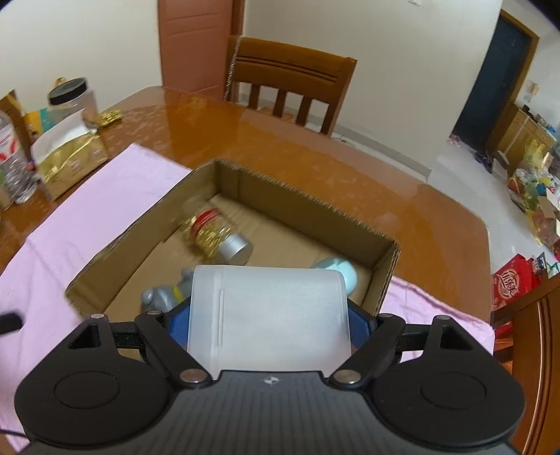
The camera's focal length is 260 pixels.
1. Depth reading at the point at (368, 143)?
approximately 187cm
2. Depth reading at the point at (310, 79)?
approximately 62cm
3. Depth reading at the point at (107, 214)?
approximately 33cm
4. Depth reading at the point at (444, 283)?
approximately 32cm
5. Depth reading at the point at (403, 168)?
approximately 180cm
